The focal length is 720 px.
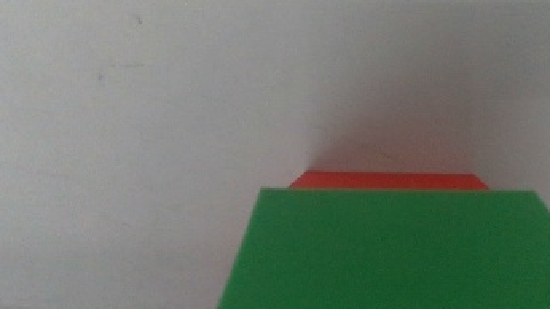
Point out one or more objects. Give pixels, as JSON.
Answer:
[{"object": "red cube", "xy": [388, 180]}]

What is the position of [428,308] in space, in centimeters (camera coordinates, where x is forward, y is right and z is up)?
(8.3, 1.8, -1.8)

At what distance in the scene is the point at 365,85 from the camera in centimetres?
19.9

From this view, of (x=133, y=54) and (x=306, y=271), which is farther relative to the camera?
(x=133, y=54)

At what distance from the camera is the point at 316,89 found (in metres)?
0.20

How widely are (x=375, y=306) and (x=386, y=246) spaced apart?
1.9 centimetres

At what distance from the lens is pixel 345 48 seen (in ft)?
0.65

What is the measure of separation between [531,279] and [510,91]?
0.377ft

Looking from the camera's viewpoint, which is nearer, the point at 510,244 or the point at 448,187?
the point at 510,244

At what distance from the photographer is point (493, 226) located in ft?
0.35

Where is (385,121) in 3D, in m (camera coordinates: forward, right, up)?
(0.199, 0.030, 0.009)

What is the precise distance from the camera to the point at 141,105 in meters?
0.21

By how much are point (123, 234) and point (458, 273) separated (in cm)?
13.6

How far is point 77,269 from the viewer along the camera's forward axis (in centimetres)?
21.2

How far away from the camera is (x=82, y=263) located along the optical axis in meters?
0.21

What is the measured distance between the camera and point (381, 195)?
0.399 feet

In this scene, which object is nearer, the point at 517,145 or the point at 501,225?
the point at 501,225
